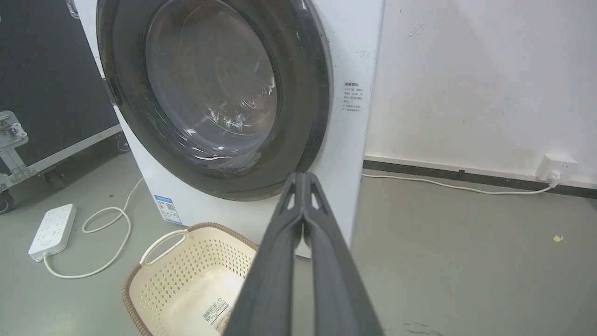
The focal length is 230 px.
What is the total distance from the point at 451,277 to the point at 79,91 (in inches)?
61.60

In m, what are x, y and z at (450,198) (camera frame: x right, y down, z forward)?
(0.584, 0.120, 0.853)

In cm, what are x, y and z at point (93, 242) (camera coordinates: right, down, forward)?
(-68.2, 25.3, 73.3)

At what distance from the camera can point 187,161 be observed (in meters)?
0.524

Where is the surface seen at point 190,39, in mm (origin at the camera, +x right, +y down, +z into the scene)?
(-209, -250, 439)

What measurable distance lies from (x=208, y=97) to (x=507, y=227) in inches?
38.56

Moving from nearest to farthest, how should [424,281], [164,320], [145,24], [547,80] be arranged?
[145,24]
[164,320]
[424,281]
[547,80]

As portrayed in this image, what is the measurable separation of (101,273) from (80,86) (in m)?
0.849

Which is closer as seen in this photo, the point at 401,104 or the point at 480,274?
the point at 480,274

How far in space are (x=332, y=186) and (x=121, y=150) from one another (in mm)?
1337

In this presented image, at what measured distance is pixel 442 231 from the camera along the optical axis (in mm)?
724

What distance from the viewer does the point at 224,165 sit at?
1.613ft

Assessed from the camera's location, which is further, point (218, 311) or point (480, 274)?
point (480, 274)

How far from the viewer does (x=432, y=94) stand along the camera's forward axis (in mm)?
804

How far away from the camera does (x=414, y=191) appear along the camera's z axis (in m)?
0.895

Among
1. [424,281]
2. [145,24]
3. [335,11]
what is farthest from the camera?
[424,281]

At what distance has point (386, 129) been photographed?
923 millimetres

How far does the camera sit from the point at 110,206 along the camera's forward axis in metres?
0.891

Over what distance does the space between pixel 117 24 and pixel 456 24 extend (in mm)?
896

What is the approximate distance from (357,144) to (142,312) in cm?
51.8

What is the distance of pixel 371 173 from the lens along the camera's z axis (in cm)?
100.9

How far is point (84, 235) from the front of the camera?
76.3 centimetres

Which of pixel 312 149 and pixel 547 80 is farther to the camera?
pixel 547 80
